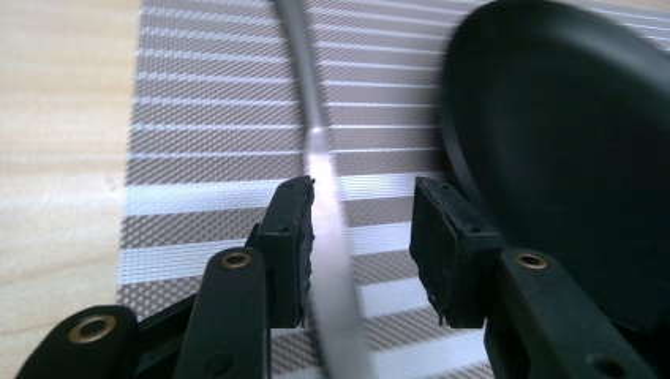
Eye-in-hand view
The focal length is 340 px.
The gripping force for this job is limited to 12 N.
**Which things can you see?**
A knife, a black plate, a striped placemat, a wooden surface

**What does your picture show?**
It shows my open gripper above a metal knife on a striped placemat, with a black plate to the right.

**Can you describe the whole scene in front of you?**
A grey and white striped placemat lies on a light wooden surface. A silver knife rests on it, with a dark plate to its right. My two black gripper fingers are open in the foreground, and the view is a little blurry.

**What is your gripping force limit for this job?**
My gripping force limit is 12 N.

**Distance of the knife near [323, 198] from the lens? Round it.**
Around 14 cm.

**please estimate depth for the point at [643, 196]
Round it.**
Somewhere near 18 cm.

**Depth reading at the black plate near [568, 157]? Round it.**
It's roughly 17 cm from the lens.

